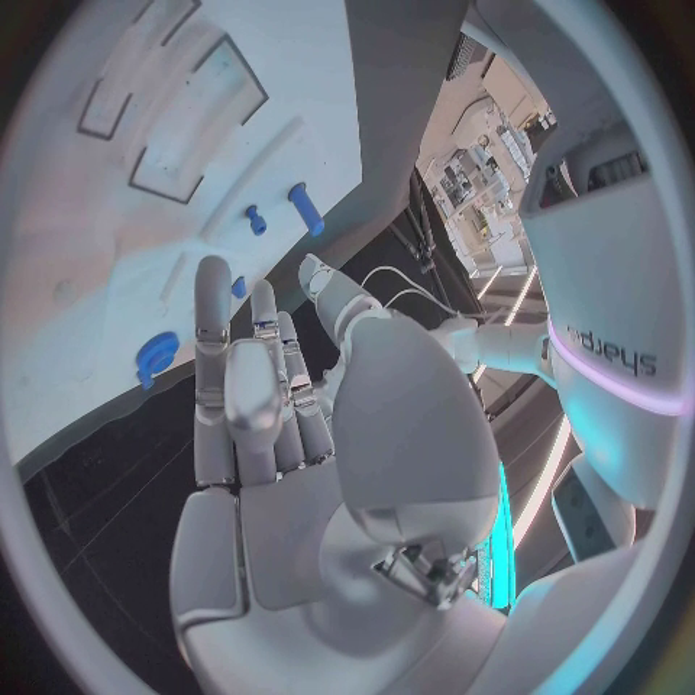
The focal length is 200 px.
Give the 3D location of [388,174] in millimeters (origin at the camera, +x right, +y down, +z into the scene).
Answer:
(84, -241, 284)

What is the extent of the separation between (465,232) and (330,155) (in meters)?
3.539

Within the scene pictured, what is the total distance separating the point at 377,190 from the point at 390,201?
13.1 cm

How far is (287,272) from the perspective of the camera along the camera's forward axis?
0.369m

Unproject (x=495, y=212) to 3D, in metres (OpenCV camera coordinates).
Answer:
(2.440, -1.697, 2.205)

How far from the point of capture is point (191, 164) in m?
0.064

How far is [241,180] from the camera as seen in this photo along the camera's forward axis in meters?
0.112

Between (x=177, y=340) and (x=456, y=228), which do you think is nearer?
(x=177, y=340)

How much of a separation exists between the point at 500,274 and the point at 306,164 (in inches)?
194.06

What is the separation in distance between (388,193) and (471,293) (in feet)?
4.708

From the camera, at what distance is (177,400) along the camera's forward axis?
0.649 metres

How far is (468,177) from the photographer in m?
2.244

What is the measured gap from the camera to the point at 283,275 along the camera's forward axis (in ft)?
1.180

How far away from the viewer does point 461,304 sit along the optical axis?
133.7 centimetres

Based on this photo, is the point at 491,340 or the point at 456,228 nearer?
the point at 491,340

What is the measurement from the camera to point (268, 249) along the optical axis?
0.764ft

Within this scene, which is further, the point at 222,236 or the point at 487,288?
the point at 487,288
